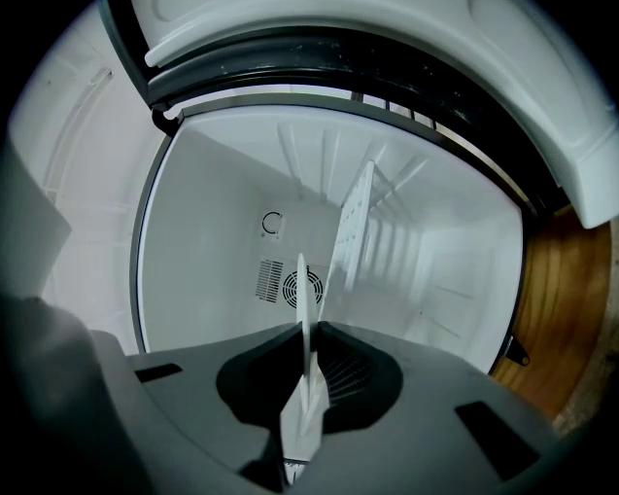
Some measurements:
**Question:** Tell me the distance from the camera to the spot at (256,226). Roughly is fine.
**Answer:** Somewhere near 30 cm.

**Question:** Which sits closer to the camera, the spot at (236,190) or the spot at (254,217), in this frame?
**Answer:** The closer one is the spot at (236,190).

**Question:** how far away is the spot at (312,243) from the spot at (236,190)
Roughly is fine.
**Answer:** Around 17 cm, point to point.

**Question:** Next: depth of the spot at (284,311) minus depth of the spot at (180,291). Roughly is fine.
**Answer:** The spot at (284,311) is farther by 13 cm.

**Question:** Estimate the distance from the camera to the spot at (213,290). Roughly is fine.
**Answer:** I'd estimate 23 cm.

